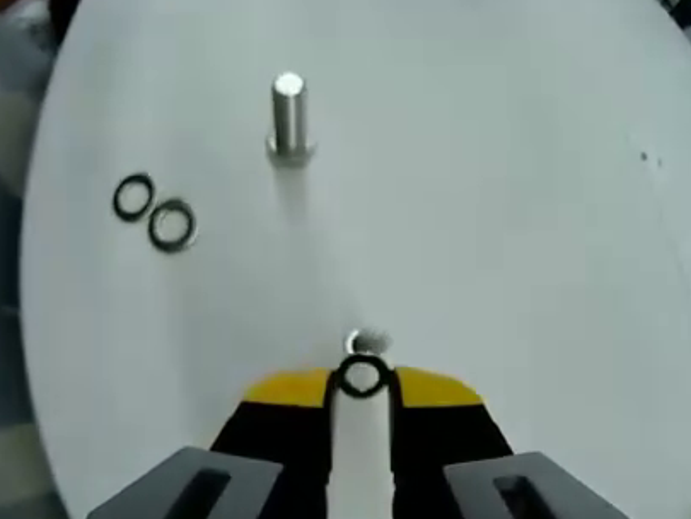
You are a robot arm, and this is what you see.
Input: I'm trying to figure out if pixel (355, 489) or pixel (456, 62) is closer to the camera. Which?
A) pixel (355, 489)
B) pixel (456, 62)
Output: A
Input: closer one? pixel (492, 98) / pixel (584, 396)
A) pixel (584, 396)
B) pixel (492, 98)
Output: A
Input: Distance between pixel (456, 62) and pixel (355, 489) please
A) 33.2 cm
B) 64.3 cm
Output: A
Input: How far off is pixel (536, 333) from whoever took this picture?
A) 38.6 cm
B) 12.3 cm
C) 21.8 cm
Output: C
